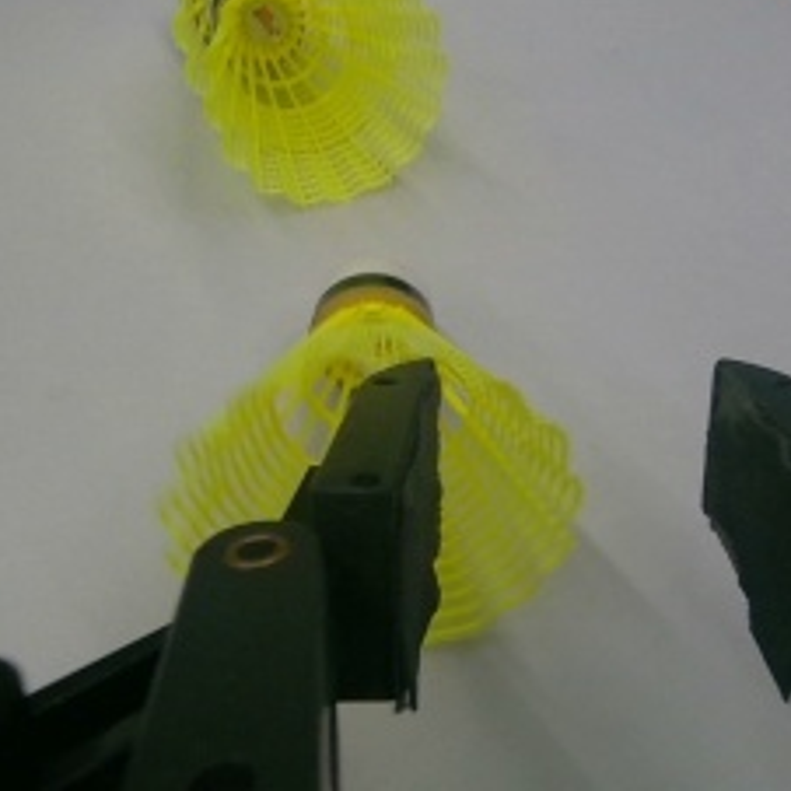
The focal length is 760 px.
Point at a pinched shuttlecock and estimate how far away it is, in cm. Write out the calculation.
Pixel: (306, 29)
Endpoints: (190, 77), (442, 77)
Span in the image = 442 - 190 = 252 px
Real span ≈ 6.8 cm
Depth = focal length · real span / span in the image = 760 · 6.8 / 252 = 20.5 cm
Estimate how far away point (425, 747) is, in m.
0.13
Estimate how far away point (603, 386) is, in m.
0.18
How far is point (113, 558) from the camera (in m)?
0.14
